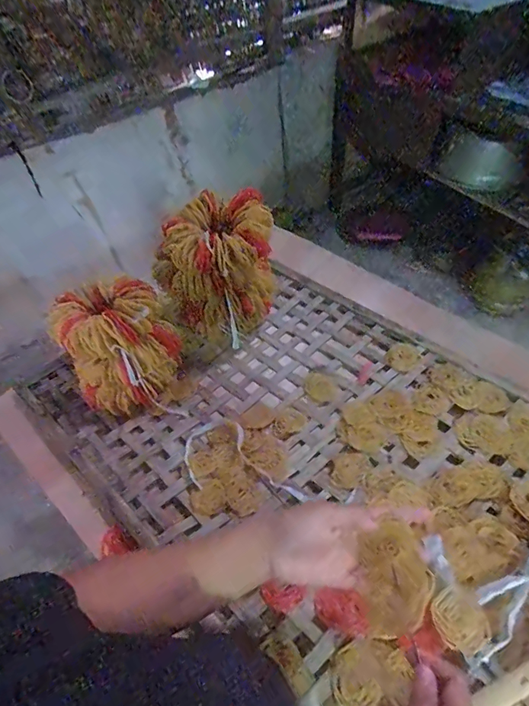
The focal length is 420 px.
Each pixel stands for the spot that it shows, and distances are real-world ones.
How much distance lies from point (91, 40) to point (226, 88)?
510 millimetres

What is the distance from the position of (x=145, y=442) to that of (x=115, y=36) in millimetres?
1224

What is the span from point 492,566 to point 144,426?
1.839 feet

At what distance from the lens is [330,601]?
54.4 cm

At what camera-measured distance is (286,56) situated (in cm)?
158.6

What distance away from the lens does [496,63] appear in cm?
136.5

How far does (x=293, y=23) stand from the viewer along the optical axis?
59.17 inches

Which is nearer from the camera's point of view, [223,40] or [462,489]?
[462,489]

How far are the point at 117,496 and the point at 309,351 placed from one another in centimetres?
42.2

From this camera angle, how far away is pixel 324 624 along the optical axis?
531mm

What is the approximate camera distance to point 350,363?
797 mm

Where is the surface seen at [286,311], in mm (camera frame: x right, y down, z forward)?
(47, -87, 892)

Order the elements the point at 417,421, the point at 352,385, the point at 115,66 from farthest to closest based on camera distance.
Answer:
the point at 115,66, the point at 352,385, the point at 417,421

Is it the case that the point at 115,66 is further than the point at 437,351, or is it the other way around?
the point at 115,66

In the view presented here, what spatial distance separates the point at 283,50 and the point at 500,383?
1.47 metres

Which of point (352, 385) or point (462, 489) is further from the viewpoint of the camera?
point (352, 385)

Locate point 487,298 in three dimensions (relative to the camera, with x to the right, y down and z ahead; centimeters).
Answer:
(87.9, -21.5, 167.3)

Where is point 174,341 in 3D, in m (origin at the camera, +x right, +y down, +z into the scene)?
(-0.158, -0.021, 0.744)

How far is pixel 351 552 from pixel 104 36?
1438mm

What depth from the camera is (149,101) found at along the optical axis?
1.37m

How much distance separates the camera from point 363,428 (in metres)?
0.70

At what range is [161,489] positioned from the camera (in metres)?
0.68

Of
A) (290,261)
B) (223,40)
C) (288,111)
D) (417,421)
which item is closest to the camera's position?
(417,421)
